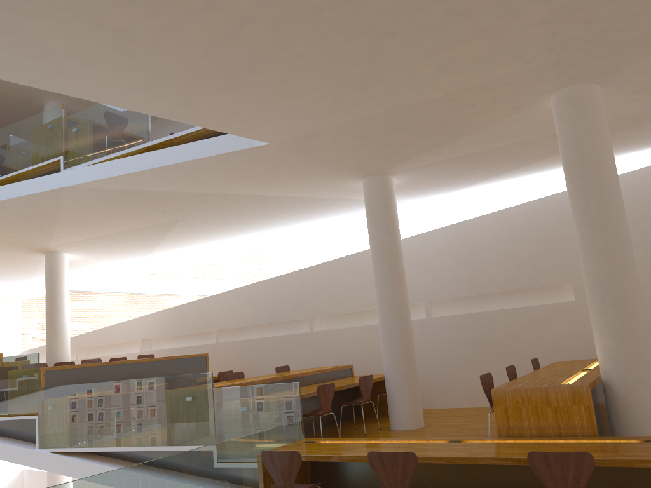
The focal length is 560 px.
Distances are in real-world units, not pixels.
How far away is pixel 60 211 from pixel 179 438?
4277 mm

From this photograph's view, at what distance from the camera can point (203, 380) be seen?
245 inches

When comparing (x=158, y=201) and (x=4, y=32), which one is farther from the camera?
(x=158, y=201)

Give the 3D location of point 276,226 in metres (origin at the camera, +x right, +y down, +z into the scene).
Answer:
(-0.86, -0.31, 10.00)

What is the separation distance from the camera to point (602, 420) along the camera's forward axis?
15.4 ft

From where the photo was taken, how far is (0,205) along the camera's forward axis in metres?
8.36

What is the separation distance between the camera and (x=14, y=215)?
8.82 meters

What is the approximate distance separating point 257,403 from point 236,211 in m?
3.89

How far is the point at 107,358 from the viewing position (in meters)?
12.7

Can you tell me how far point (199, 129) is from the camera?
21.9 ft

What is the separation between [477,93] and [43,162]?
6004 mm

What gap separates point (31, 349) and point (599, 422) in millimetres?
13694

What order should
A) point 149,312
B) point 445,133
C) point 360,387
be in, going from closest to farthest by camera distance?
1. point 445,133
2. point 360,387
3. point 149,312

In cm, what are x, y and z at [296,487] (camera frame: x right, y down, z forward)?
(-24, 198, 459)

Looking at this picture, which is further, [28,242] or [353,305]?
[28,242]

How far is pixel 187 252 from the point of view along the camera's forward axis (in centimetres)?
1145

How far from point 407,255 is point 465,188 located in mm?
1457

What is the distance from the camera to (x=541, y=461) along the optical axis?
3.50 meters

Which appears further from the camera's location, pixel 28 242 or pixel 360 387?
pixel 28 242

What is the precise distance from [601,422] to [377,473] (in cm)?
200

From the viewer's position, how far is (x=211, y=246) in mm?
11118

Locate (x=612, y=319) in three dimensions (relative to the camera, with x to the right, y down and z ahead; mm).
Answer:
(2379, 624, 4673)

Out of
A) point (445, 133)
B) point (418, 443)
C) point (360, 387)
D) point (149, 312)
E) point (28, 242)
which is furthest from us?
point (149, 312)
